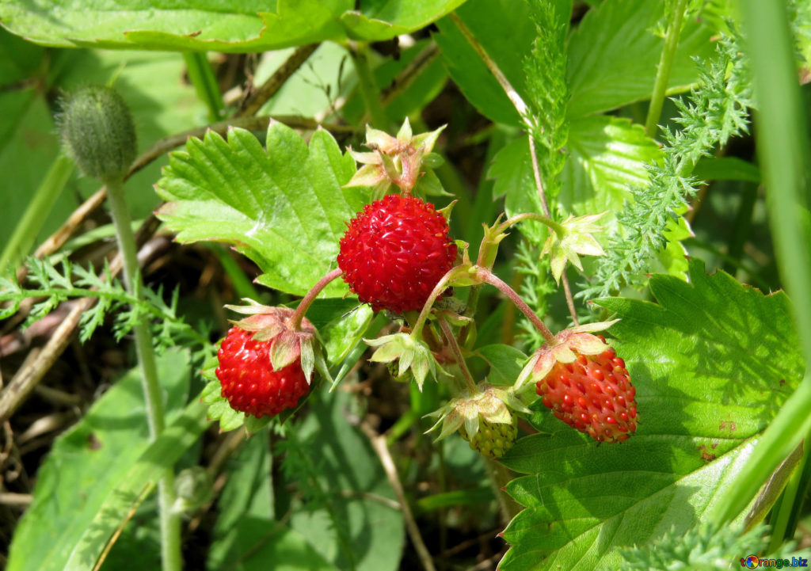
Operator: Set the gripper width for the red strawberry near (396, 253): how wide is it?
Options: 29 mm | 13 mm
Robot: 13 mm
